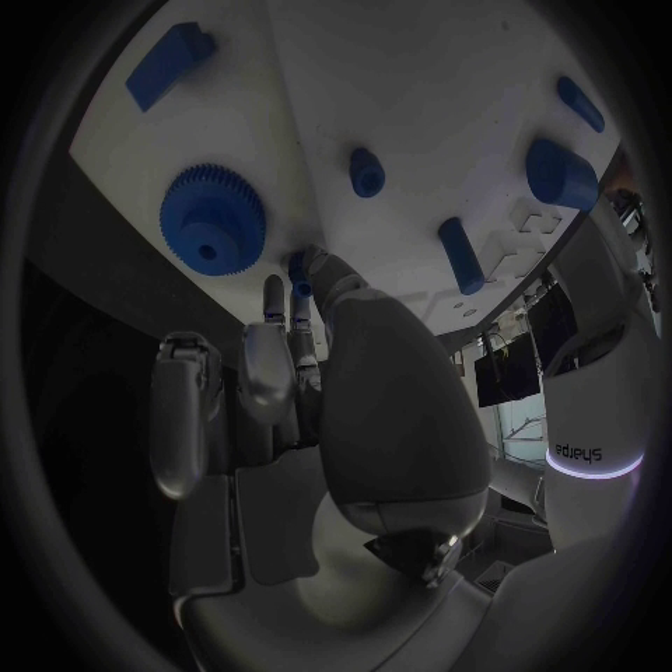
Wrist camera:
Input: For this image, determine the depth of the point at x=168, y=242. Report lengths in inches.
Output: 3 in
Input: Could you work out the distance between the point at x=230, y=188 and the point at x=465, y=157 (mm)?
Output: 111 mm
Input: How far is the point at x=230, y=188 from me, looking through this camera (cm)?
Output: 7 cm
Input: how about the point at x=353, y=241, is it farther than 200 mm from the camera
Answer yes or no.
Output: no
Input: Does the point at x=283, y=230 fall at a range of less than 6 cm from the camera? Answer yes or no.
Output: no
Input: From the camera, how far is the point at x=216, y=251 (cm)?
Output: 9 cm
